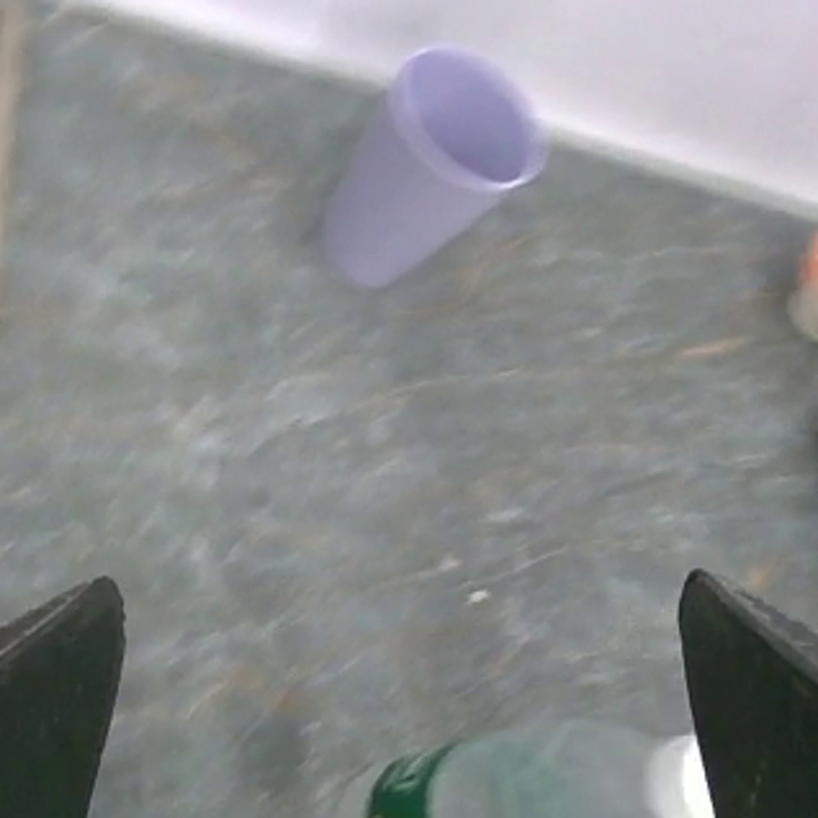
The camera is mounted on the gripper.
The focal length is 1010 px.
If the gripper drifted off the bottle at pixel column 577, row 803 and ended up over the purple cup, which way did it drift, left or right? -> Left
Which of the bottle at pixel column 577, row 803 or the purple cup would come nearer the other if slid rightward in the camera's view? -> The purple cup
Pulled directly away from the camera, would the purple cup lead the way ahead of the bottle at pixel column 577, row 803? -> Yes
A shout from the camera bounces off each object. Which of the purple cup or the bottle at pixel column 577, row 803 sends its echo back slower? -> The purple cup
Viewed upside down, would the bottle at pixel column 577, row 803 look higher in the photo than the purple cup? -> Yes
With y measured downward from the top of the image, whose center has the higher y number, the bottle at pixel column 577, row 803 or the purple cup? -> The bottle
